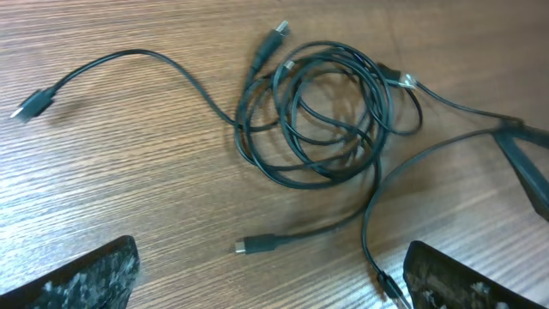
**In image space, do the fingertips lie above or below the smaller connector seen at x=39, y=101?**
In the picture, the fingertips are below the smaller connector seen at x=39, y=101.

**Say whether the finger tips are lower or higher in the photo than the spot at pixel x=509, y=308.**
In the photo, the finger tips appear higher than the spot at pixel x=509, y=308.

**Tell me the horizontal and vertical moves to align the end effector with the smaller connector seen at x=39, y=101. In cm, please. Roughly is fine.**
15 centimetres to the left and 2 centimetres up should do it.

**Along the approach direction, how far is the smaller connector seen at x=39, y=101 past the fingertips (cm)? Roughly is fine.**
11 centimetres forward.

